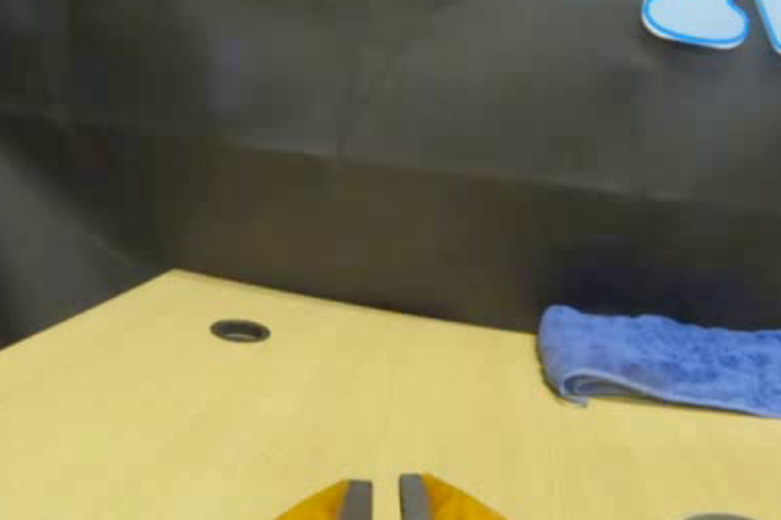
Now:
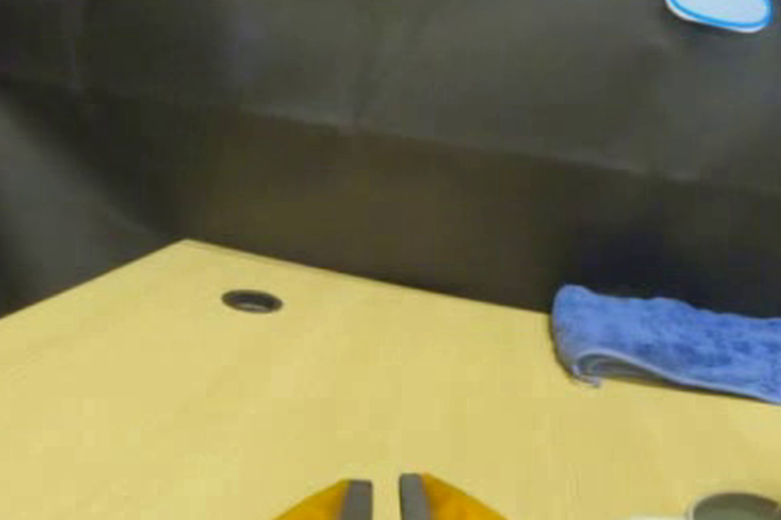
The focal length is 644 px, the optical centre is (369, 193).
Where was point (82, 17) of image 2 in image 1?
[64, 49]
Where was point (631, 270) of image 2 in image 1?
[616, 288]
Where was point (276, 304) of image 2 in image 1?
[264, 333]
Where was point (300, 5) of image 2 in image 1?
[280, 33]
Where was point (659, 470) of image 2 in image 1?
[643, 488]
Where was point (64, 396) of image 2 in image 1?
[58, 431]
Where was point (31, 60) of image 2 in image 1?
[15, 92]
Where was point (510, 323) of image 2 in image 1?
[497, 345]
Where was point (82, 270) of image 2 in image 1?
[73, 302]
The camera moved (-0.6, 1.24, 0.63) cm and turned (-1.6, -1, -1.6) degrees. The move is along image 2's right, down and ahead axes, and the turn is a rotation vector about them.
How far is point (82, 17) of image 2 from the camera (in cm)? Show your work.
Same point in image 1: (64, 49)
Lens distortion: too large to triangulate
Estimated depth ≈ 68.8 cm
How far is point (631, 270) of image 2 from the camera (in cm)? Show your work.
Same point in image 1: (616, 288)
Lens distortion: too large to triangulate
Estimated depth ≈ 66.8 cm
